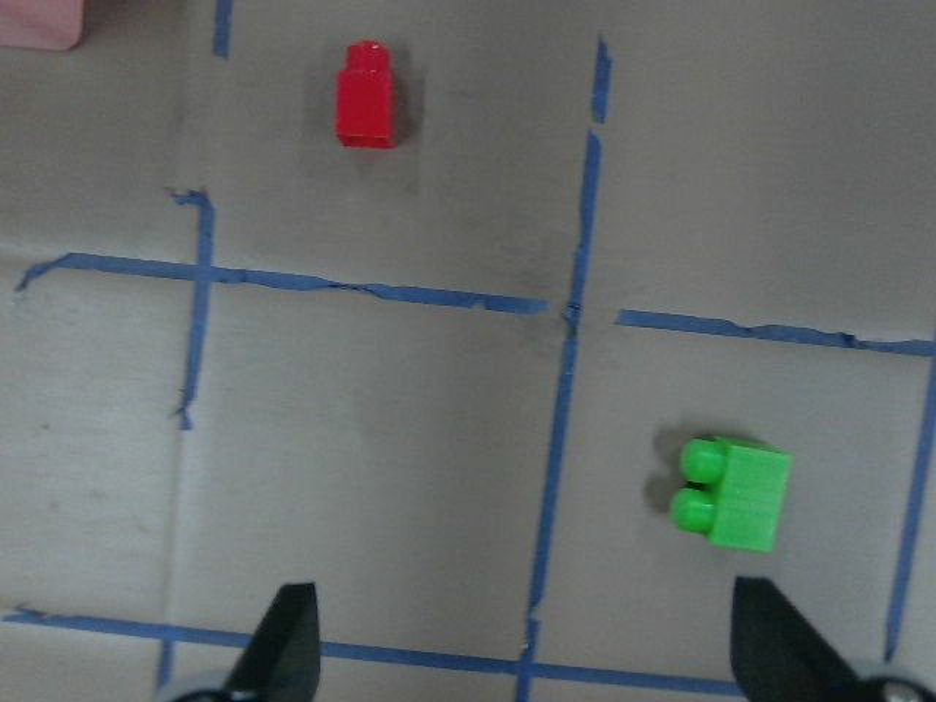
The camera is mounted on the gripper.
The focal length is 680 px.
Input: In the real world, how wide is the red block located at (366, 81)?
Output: 0.032 m
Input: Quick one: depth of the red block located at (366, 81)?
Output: 0.395 m
